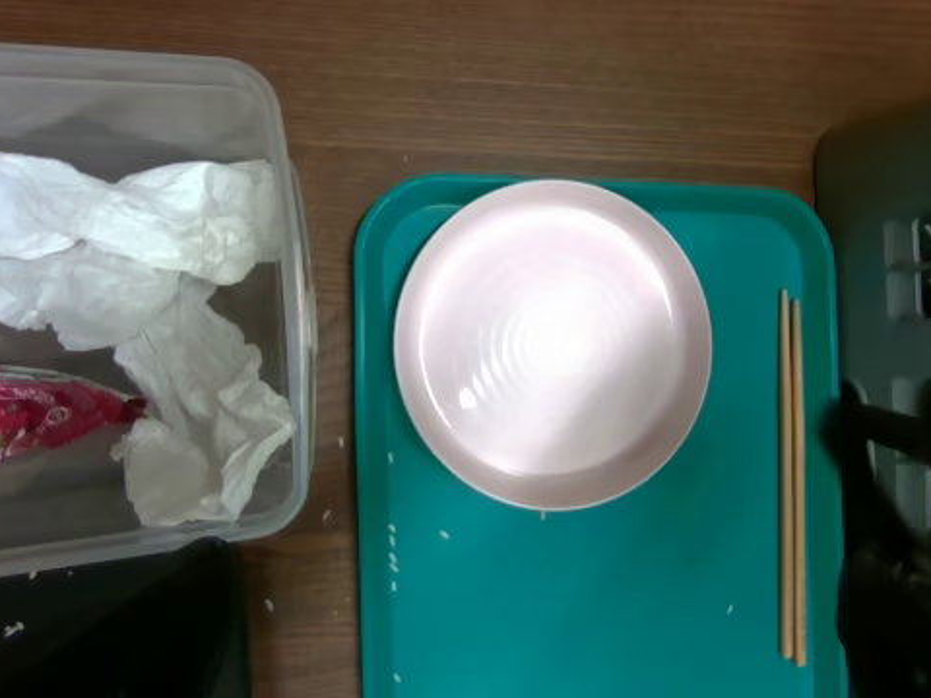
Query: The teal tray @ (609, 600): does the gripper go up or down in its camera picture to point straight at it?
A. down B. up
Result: A.
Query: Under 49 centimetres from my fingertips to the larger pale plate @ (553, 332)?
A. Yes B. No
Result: A.
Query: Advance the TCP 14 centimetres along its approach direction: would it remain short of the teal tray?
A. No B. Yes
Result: B.
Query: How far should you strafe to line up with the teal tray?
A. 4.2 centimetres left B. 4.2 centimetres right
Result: B.
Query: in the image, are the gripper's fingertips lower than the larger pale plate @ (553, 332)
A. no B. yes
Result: B.
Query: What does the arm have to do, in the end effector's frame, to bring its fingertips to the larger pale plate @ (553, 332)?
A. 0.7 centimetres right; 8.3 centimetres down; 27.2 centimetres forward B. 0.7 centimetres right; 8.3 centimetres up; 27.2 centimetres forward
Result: A.
